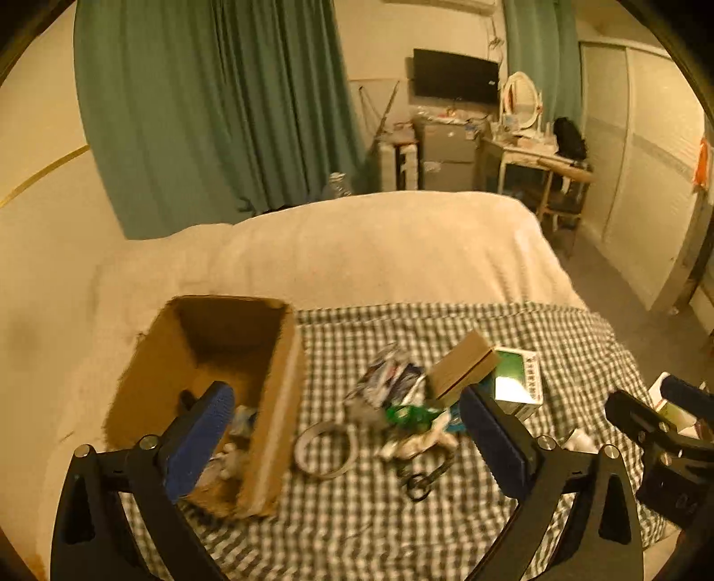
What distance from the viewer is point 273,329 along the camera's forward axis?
0.39m

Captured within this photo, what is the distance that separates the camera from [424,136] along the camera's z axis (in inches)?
61.67

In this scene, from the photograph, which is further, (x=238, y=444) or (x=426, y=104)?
(x=426, y=104)

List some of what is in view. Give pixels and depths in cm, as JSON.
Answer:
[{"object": "cardboard box", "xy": [271, 402], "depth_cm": 27.8}, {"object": "tape roll", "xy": [325, 450], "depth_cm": 34.5}]

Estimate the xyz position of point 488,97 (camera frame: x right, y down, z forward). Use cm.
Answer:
(113.6, -167.4, 151.0)

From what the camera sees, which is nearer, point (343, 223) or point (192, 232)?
point (343, 223)

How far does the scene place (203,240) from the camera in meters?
0.71

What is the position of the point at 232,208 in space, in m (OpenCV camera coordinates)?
(-0.821, -0.707, 1.778)

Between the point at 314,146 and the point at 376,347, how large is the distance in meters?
2.10

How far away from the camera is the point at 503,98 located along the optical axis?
1.45 m

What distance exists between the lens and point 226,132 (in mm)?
1524

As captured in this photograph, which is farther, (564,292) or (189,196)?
(189,196)

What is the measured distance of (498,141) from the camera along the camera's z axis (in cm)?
159.4

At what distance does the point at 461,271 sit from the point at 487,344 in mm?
245

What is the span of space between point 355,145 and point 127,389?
86.08 inches

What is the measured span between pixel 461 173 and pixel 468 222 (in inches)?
58.57

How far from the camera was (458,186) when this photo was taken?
1.81m

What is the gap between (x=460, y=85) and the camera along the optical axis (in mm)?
1486
